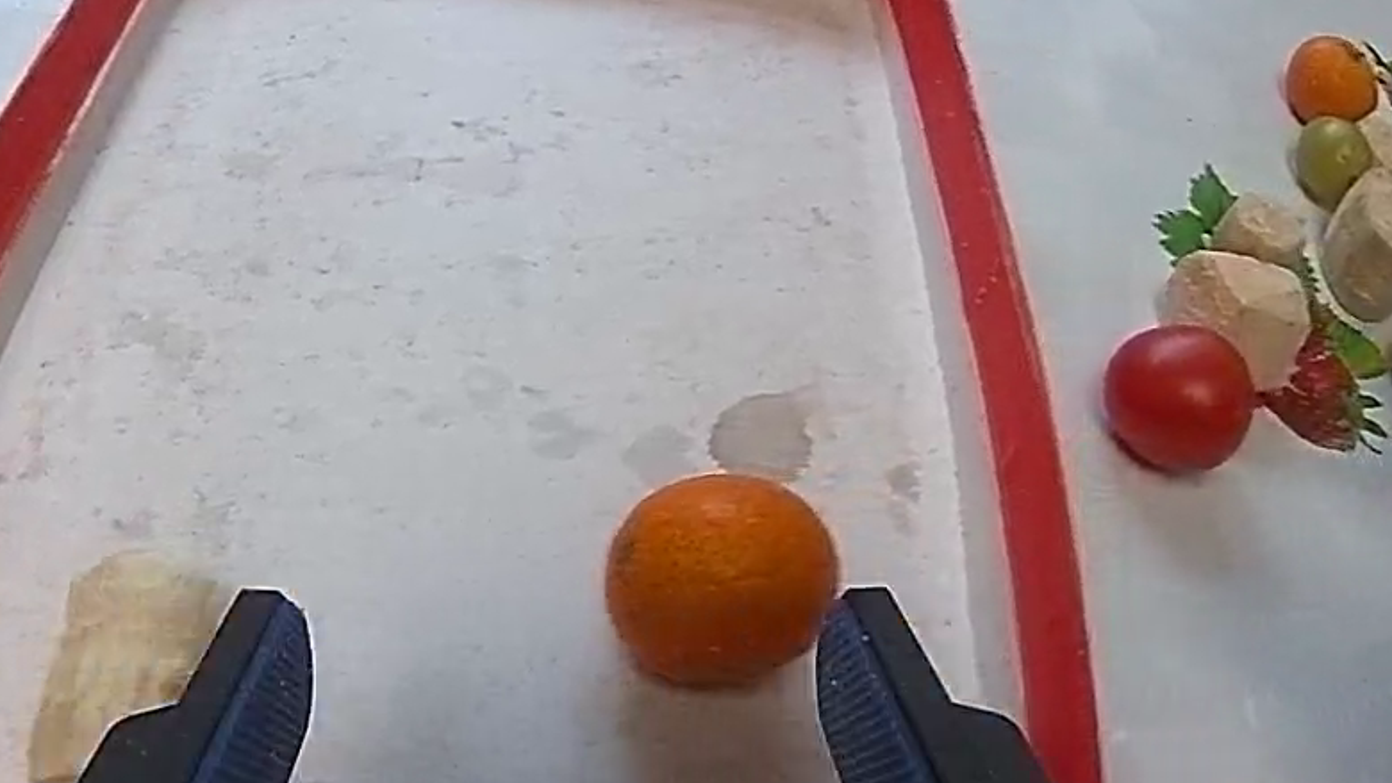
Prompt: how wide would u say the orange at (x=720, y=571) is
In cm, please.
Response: 3.5 centimetres.

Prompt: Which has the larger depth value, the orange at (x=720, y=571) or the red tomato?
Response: The red tomato.

